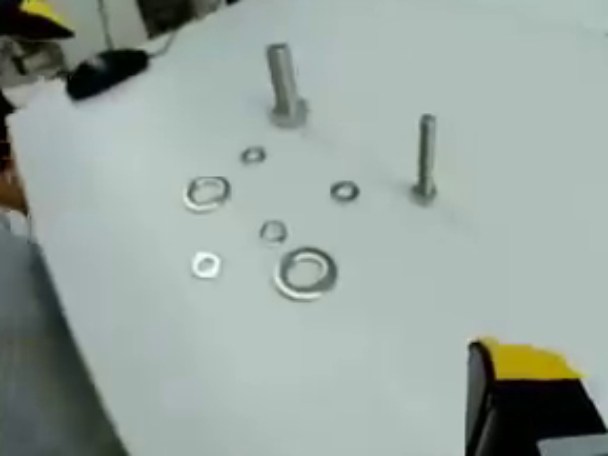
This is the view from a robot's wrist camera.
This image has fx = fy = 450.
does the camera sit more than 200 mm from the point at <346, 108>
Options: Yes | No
Yes
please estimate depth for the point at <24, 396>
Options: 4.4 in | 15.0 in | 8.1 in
8.1 in
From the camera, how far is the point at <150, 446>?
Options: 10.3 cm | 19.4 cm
19.4 cm
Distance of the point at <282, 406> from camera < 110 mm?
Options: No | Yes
No
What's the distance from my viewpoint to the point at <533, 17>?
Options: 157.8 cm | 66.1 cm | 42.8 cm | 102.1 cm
42.8 cm
